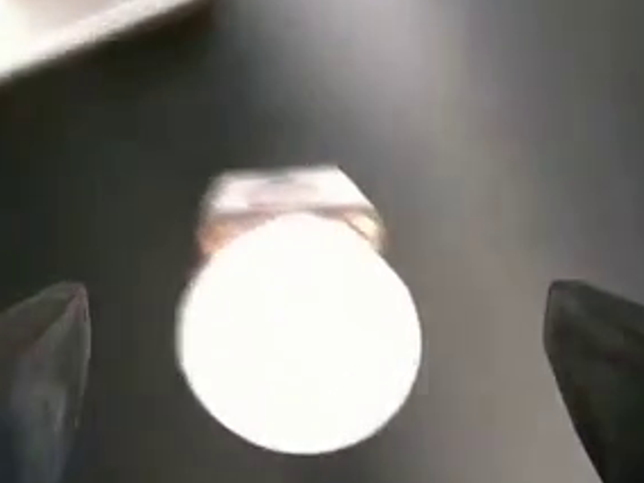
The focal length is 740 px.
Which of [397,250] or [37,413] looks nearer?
[37,413]

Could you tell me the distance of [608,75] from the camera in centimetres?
24.6

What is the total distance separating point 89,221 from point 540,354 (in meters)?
0.16

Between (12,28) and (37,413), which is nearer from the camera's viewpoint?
(37,413)

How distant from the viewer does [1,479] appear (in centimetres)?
7.7

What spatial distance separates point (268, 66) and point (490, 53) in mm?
73

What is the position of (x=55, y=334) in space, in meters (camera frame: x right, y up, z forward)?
(-0.033, -0.012, 0.090)

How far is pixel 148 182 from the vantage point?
9.52 inches

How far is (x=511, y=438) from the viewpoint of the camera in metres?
0.27

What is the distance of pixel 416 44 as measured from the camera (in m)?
0.24

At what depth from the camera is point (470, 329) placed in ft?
0.85

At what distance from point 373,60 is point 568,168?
0.07 m

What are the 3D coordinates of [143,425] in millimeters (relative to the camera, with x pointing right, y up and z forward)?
(-63, -64, 257)

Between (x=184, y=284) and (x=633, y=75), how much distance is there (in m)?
0.16

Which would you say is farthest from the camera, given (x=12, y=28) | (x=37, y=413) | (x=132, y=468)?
(x=132, y=468)

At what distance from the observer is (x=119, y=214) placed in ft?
0.80

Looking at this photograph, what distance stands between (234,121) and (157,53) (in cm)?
3.4

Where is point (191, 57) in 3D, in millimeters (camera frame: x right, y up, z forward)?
(-43, 60, 235)

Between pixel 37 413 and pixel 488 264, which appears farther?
pixel 488 264

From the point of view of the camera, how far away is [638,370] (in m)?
0.09

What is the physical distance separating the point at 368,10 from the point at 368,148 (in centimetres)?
4.5

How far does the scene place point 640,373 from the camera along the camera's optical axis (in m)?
0.09

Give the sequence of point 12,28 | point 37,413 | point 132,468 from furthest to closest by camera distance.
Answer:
point 132,468, point 12,28, point 37,413
